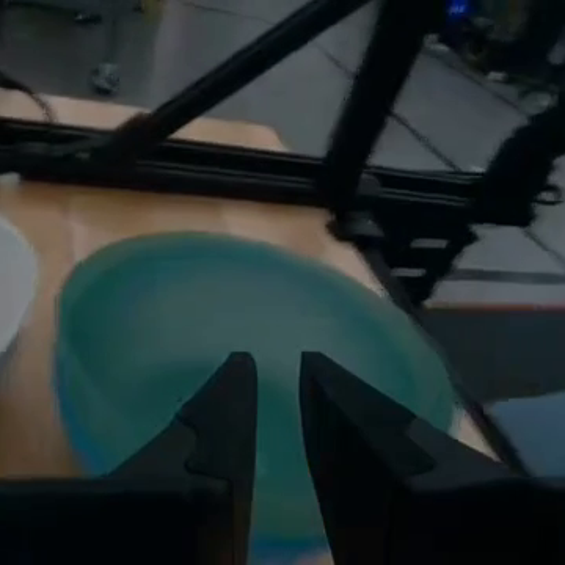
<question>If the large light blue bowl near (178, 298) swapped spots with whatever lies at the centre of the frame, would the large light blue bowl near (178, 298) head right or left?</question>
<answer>right</answer>
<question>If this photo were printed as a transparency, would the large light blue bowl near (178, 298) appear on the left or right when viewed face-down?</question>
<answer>right</answer>
